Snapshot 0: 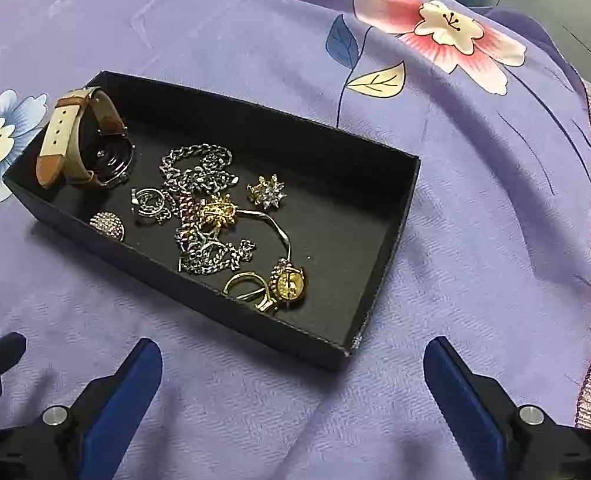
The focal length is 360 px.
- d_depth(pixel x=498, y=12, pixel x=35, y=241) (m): 0.154
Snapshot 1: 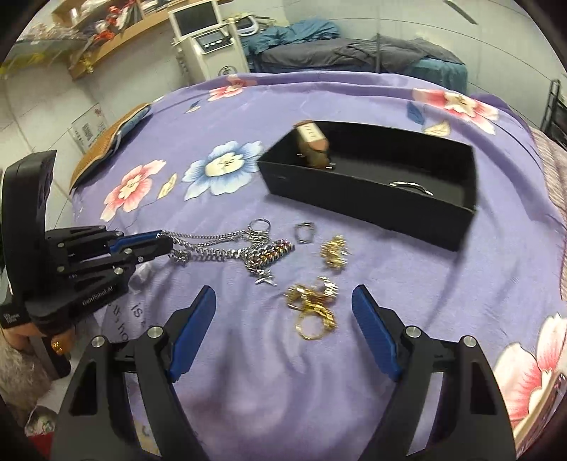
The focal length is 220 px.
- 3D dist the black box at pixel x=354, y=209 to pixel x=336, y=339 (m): 0.102
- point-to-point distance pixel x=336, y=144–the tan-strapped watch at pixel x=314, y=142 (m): 0.072
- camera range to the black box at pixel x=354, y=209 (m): 0.171
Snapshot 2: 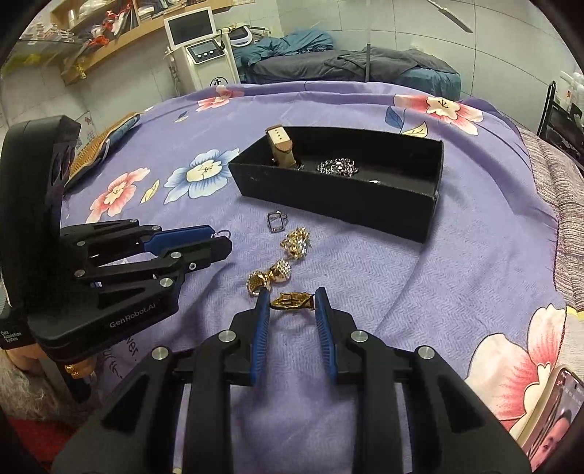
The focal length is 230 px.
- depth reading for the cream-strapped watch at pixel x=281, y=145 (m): 0.196
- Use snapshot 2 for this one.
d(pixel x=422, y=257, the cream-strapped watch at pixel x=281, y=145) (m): 0.153
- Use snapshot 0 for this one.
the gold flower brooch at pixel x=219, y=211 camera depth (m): 0.180
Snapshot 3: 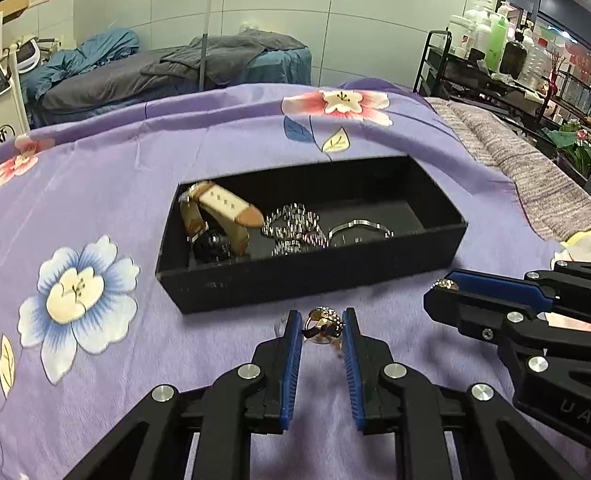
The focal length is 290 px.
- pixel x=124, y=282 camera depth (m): 0.196
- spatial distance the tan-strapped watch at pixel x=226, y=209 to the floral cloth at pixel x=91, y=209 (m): 0.209
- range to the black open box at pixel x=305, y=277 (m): 0.170
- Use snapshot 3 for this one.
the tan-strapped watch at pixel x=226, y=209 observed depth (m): 0.167
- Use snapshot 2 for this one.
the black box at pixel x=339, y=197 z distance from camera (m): 0.168
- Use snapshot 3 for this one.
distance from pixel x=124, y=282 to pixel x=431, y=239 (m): 0.225
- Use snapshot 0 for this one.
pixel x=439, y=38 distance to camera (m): 0.269
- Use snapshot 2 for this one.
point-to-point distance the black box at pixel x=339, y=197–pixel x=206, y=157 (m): 0.272
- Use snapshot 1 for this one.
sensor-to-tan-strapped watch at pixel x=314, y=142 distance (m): 0.181
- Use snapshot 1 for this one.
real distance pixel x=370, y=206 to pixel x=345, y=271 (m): 0.053
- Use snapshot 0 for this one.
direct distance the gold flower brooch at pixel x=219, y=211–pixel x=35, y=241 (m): 0.117
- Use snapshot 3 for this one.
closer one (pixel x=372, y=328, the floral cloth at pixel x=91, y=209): pixel x=372, y=328
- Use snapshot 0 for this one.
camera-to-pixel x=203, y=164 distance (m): 0.195
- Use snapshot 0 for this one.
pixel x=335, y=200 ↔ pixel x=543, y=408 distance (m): 0.169
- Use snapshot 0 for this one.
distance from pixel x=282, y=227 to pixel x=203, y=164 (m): 0.059
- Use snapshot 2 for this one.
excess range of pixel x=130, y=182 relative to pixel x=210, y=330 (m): 0.210
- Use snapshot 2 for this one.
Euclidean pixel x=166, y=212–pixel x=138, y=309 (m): 0.213
